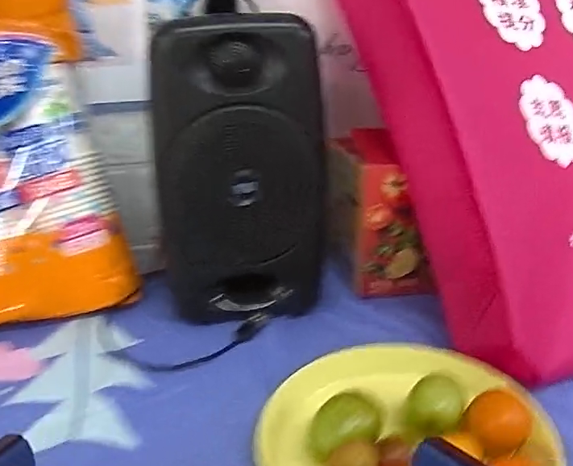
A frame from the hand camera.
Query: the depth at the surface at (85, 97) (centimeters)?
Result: 50.1
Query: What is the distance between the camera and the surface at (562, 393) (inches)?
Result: 15.4
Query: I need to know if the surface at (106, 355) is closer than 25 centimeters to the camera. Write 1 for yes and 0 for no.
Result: 0
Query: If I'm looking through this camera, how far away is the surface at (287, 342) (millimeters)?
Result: 444
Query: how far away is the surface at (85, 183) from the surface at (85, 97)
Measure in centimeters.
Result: 9.5
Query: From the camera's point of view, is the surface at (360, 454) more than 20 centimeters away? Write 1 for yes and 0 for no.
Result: 1
